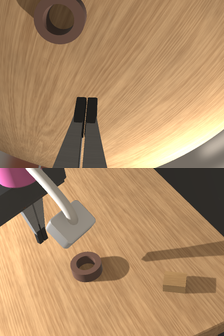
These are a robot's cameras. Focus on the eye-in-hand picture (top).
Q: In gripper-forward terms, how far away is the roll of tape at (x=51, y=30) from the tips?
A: 2.1in.
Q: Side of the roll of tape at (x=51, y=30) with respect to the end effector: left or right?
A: Left.
